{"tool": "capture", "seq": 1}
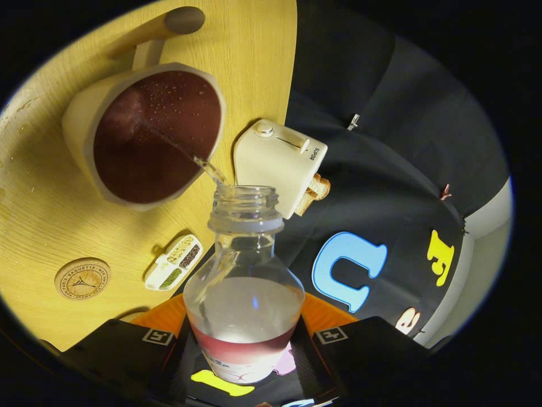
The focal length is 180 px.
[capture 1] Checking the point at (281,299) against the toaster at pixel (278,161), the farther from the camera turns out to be the toaster at pixel (278,161).
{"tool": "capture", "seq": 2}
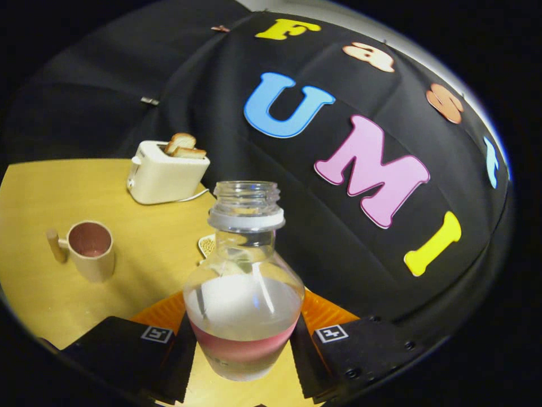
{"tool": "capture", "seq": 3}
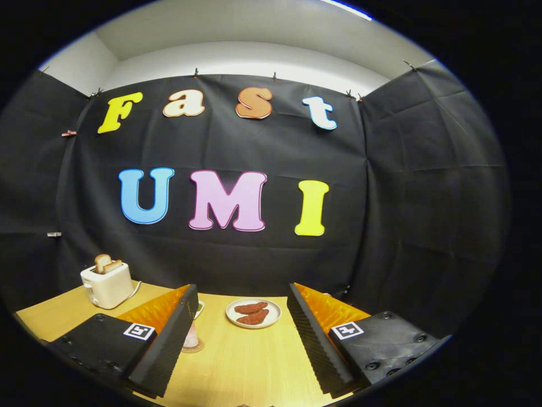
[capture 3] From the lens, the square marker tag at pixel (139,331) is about 2.0 inches away.
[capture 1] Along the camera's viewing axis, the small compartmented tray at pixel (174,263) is 12.4 inches out.
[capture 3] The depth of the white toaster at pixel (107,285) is 15.3 inches.
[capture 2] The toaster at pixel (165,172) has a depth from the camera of 16.5 inches.
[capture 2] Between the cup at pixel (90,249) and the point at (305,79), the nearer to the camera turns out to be the cup at pixel (90,249).
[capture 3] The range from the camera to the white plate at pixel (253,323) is 18.7 inches.
